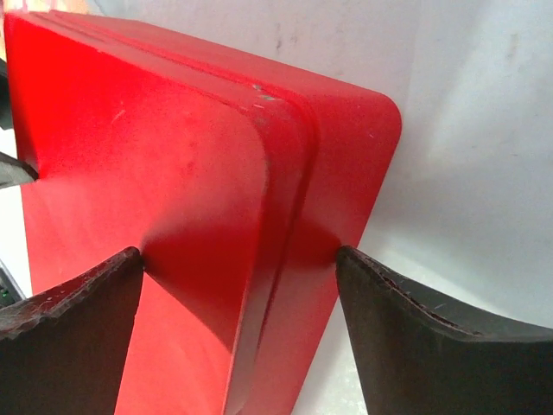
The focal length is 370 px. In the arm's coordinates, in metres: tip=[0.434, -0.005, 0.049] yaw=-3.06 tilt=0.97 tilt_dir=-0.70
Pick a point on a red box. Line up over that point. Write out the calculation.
Red box: at (210, 153)
Spot straight below the gripper: (238, 252)
Offset right in the picture ≈ 0.022 m, after correcting for the viewing angle (in raw pixels, the point is left of the landing spot)
Offset up in the picture ≈ 0.044 m
Picture right, in the arm's axes = (cos(yaw), sin(yaw)) = (cos(-3.06), sin(-3.06)) = (-0.997, -0.082)
Picture up, in the arm's axes = (-sin(yaw), cos(yaw)) = (0.082, -0.997)
Move = offset right * picture right + offset up * picture up = 0.022 * (-0.997, -0.082) + 0.044 * (0.082, -0.997) = (-0.018, -0.046) m
Target = tip + move = (0.434, -0.005) + (-0.018, -0.046) = (0.416, -0.051) m
Length of the move = sqrt((-0.018)^2 + (-0.046)^2) = 0.049 m
Lined up before the move (within 0.02 m)? 0.049 >= 0.02, so no
